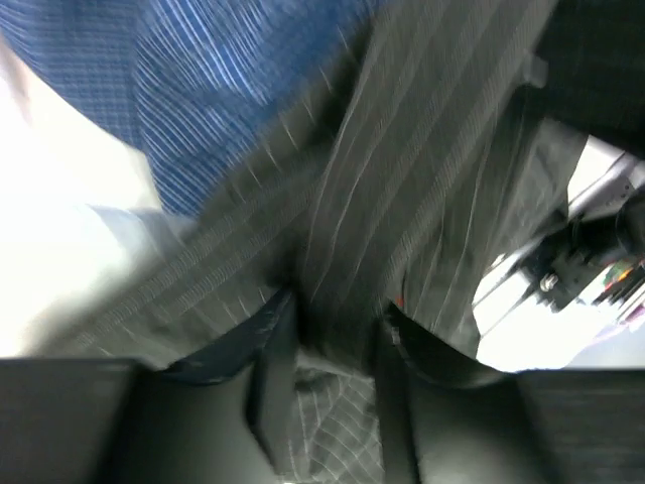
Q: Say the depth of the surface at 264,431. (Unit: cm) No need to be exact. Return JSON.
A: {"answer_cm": 7}
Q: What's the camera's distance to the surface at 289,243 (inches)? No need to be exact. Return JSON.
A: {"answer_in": 6}
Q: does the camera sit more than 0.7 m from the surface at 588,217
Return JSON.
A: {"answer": false}
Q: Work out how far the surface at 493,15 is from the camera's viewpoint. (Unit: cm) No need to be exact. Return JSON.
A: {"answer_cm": 10}
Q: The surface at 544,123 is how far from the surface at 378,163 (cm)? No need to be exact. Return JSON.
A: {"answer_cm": 7}
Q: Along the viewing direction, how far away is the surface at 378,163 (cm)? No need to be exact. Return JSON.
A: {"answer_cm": 11}
